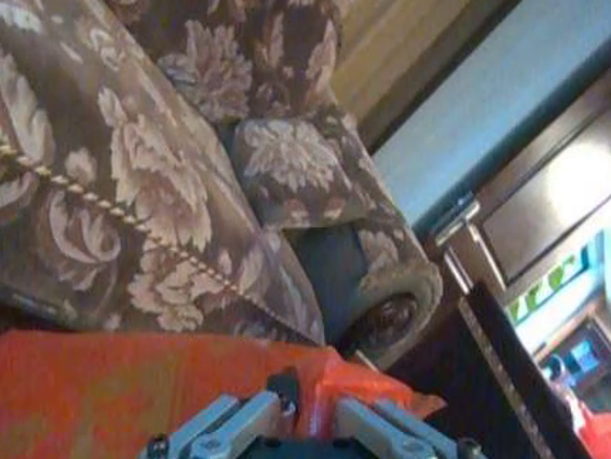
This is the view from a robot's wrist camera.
Find the depth of point (125, 64).
(a) 0.66 m
(b) 0.96 m
(b) 0.96 m
How far from the camera would you say point (260, 60) is?
(a) 0.96 m
(b) 2.13 m
(c) 1.43 m
(c) 1.43 m
What depth does the camera see point (34, 155) at?
(a) 0.59 m
(b) 1.93 m
(c) 1.06 m
(a) 0.59 m
Along the viewing direction, how far away is point (509, 215)?
(a) 3.57 m
(b) 2.47 m
(b) 2.47 m
Find the distance between point (124, 87) and the camera.
(a) 1.43 m
(b) 0.86 m
(c) 0.52 m
(b) 0.86 m
what is distance of point (486, 253) to the camera
(a) 7.13 m
(b) 2.53 m
(c) 4.25 m
(d) 1.51 m
(b) 2.53 m
Work out how far point (422, 239) is from the camera's viewpoint.
(a) 1.41 m
(b) 2.52 m
(b) 2.52 m
